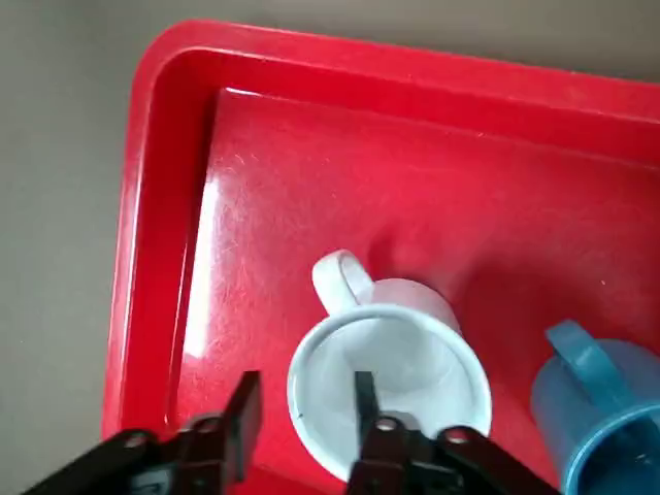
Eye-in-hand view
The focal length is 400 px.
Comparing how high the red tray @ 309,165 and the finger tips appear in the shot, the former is higher.
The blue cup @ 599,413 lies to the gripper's right.
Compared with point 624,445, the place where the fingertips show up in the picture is higher.
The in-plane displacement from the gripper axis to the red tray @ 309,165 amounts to 0.3 centimetres to the left and 9.2 centimetres up.
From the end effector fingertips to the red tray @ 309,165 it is 11.3 centimetres.
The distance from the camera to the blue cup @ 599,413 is 13.8 centimetres.
